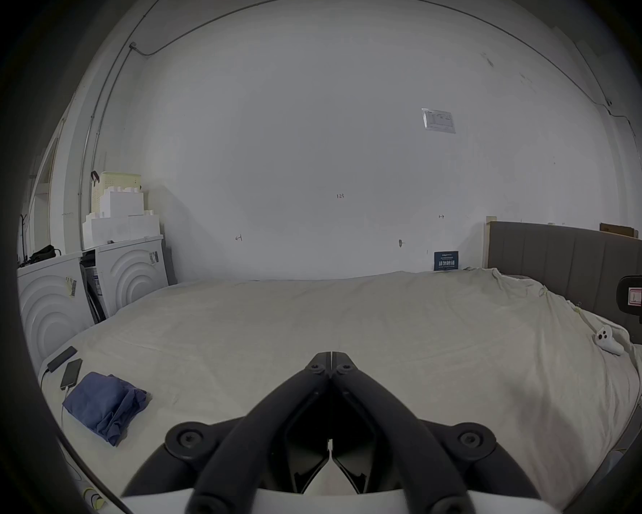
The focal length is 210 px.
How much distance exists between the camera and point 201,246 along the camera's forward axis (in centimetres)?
126.1

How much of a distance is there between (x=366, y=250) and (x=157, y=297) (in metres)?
1.20

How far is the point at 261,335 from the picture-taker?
541 millimetres

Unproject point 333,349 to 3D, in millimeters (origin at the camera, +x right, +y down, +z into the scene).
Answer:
(29, 223, 461)

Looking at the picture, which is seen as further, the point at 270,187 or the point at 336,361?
the point at 270,187

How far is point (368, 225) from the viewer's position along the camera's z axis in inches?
44.74

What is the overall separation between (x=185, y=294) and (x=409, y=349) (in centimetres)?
103.7

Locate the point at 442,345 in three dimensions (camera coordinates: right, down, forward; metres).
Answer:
(0.299, 0.216, 0.415)

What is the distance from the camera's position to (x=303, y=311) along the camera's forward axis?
2.266 ft

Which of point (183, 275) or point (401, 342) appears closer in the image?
point (401, 342)

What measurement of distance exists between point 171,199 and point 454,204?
1.94 metres

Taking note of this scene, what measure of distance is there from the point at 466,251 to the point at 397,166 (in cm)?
69.0

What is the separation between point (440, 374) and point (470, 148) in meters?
1.37

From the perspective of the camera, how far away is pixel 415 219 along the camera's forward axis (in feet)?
3.62

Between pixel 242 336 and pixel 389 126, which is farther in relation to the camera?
pixel 389 126

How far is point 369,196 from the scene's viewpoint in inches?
43.70

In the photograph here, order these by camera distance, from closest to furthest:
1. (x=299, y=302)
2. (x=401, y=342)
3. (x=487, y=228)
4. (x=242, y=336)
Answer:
(x=401, y=342) < (x=242, y=336) < (x=299, y=302) < (x=487, y=228)

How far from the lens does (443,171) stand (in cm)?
103.4

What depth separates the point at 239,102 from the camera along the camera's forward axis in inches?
42.15

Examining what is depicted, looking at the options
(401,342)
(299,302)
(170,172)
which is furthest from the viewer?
(170,172)

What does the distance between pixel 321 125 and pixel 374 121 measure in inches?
12.40

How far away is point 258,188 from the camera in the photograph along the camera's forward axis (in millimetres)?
1164

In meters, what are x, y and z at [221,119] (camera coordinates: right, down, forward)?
(-0.693, -0.947, 1.102)
